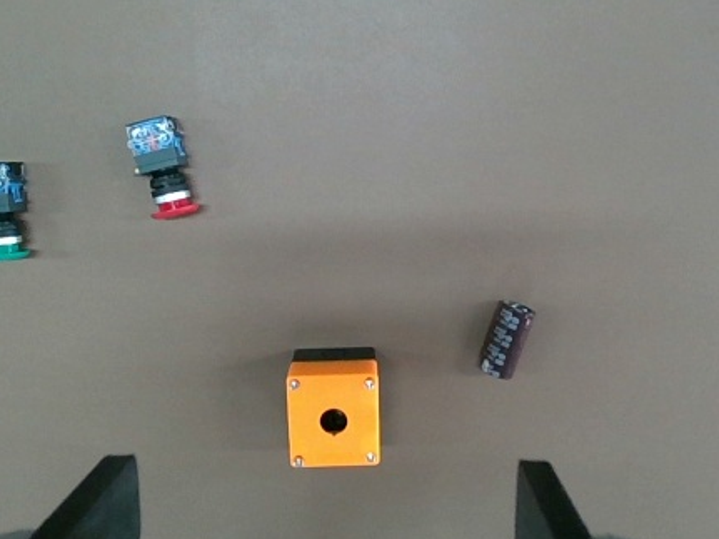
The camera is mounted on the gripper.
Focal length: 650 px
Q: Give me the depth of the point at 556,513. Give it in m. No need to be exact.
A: Roughly 0.12 metres from the viewpoint.
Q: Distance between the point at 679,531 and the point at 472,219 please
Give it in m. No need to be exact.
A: I get 0.37 metres.
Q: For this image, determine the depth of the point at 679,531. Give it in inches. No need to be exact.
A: Depth: 24 inches.
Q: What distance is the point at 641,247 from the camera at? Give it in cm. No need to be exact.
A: Somewhere near 55 centimetres.
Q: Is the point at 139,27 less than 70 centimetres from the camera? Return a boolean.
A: true
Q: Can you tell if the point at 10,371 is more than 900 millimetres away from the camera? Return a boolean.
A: false
